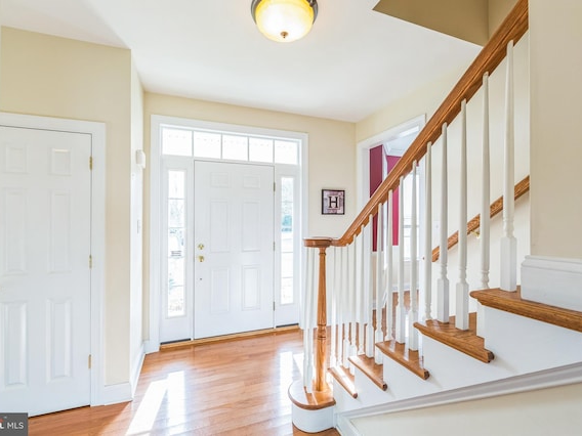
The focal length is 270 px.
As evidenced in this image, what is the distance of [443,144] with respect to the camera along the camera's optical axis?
3.22ft

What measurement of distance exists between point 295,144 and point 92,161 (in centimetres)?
211

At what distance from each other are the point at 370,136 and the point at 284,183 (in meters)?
1.17

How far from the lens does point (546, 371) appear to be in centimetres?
65

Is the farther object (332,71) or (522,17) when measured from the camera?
(332,71)

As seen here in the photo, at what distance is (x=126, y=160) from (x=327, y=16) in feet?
5.54

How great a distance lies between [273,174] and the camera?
3.21m

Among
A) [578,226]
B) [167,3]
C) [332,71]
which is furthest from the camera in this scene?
[332,71]

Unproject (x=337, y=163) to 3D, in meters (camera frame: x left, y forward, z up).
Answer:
(-0.58, 3.46, 0.69)

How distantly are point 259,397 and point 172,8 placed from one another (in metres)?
2.67

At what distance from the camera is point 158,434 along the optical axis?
5.49 feet

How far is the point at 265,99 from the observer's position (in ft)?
9.38

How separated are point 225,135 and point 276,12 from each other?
1713 millimetres

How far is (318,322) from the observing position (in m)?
1.81

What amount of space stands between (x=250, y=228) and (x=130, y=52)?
1900 mm

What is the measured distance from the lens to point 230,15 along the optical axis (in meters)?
1.68

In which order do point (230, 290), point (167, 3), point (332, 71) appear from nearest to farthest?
point (167, 3) → point (332, 71) → point (230, 290)

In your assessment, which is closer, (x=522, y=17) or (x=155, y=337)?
(x=522, y=17)

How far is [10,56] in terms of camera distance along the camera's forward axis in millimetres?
1739

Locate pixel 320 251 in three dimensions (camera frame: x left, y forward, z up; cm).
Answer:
(-19, 178, -22)

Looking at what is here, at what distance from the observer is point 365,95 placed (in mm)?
2773

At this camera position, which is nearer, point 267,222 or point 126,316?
point 126,316

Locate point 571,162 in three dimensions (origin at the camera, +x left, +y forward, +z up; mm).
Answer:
(-611, 612, 122)
